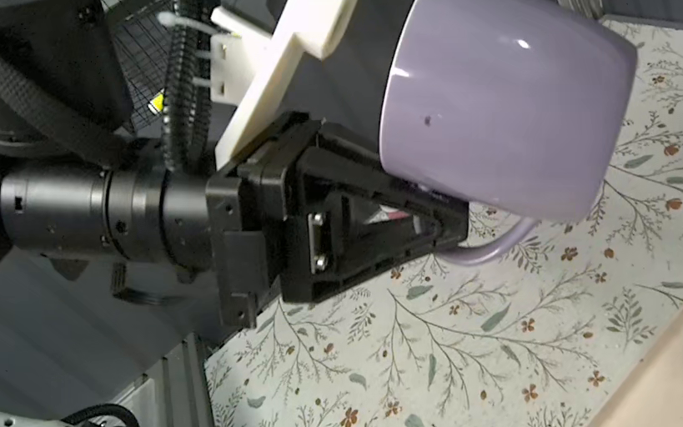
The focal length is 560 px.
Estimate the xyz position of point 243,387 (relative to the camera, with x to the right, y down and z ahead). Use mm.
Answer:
(-97, 175, 669)

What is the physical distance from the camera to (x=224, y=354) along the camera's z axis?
736 mm

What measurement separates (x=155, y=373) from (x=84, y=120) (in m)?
0.601

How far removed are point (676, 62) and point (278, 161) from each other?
1.860 ft

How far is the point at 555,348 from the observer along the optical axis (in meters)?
0.443

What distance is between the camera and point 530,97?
0.618 feet

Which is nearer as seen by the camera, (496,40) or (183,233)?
(496,40)

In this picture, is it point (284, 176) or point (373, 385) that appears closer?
point (284, 176)

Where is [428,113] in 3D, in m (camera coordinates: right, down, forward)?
(0.032, -0.034, 0.199)

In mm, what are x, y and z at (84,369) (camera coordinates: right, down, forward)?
(-300, 176, 798)

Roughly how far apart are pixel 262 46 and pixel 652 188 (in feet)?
1.383

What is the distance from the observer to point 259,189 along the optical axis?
23.1cm

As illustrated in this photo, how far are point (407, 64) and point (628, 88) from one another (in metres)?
0.084

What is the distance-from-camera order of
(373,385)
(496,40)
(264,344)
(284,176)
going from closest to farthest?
1. (496,40)
2. (284,176)
3. (373,385)
4. (264,344)

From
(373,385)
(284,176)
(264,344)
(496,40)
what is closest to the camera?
(496,40)

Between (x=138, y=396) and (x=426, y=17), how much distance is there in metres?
0.701

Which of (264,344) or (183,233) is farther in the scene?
(264,344)

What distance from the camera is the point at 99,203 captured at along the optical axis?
0.844ft

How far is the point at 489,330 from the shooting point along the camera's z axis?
0.502 metres

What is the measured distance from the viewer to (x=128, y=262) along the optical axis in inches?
10.39

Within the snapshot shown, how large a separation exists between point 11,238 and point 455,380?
0.342 meters

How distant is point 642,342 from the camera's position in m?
0.397

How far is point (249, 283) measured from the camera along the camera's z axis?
0.785ft
